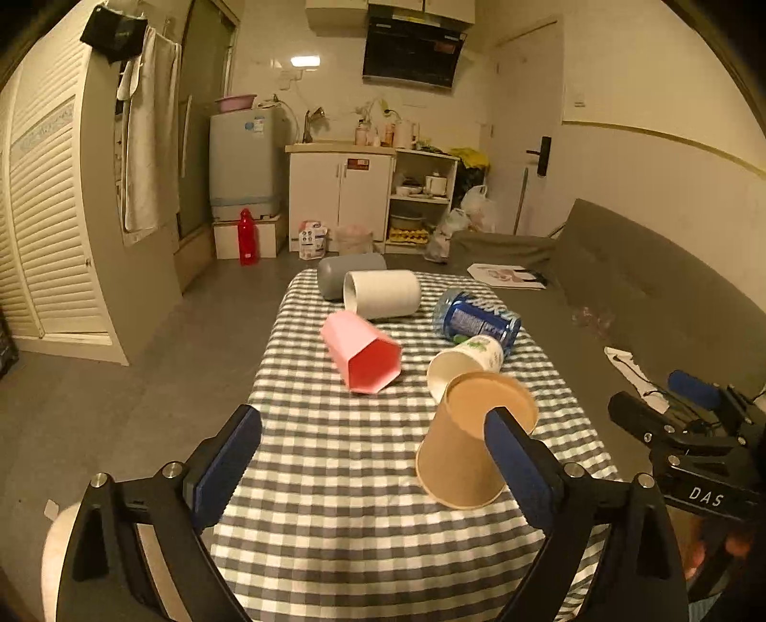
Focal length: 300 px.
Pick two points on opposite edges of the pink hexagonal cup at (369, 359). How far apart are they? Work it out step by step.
Actual span ≈ 9.8 cm
Opposite edges: (343, 310), (384, 387)
Span in the image = sqrt((384 - 343)^2 + (387 - 310)^2) = 87 px
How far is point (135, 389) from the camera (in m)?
0.831
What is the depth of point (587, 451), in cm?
23.3
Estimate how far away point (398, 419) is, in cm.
27.7
